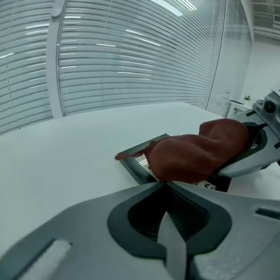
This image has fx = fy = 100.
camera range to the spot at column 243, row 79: 127 cm
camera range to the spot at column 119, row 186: 14 cm
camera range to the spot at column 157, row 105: 48 cm
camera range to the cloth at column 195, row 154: 10 cm
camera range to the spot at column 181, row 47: 40 cm
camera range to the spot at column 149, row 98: 50 cm
